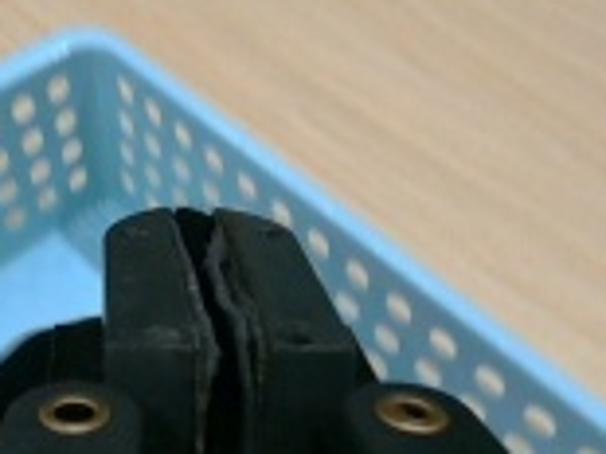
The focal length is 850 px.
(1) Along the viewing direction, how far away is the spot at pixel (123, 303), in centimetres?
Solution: 8.5 cm
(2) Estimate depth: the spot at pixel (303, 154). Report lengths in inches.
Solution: 14.7 in
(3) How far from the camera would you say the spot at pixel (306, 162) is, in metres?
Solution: 0.373 m
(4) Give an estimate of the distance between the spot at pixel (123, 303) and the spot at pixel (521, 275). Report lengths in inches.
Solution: 11.0 in
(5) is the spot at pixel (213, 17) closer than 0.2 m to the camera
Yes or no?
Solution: no
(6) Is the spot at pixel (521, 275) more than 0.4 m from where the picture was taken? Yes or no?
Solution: no
